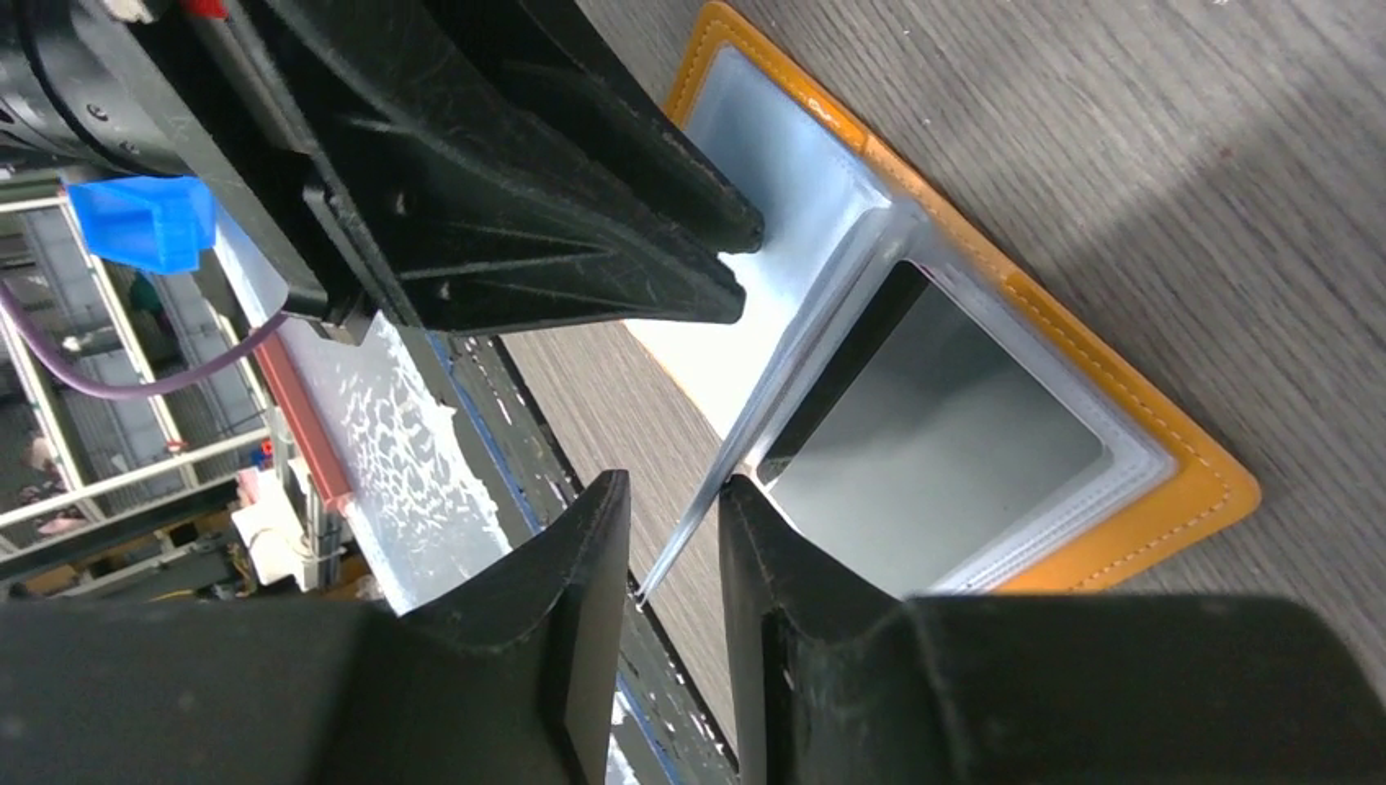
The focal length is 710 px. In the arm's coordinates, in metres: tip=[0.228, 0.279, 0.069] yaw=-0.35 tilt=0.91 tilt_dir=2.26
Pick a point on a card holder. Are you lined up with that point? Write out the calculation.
Card holder: at (907, 385)
Going straight down, the gripper lands at: (841, 402)
Offset right in the picture ≈ 0.019 m
Offset up in the picture ≈ 0.011 m
Picture right, in the arm's axes = (cos(yaw), sin(yaw)) = (cos(-0.35), sin(-0.35)) = (0.939, -0.343)
Picture up, in the arm's axes = (-sin(yaw), cos(yaw)) = (0.343, 0.939)
Move = offset right × picture right + offset up × picture up = 0.019 × (0.939, -0.343) + 0.011 × (0.343, 0.939) = (0.022, 0.004) m
New position = tip + move = (0.228, 0.279) + (0.022, 0.004) = (0.250, 0.283) m
Length of the move = √(0.022² + 0.004²) = 0.022 m
Lined up (within 0.02 m)? 0.022 ≥ 0.02, so no
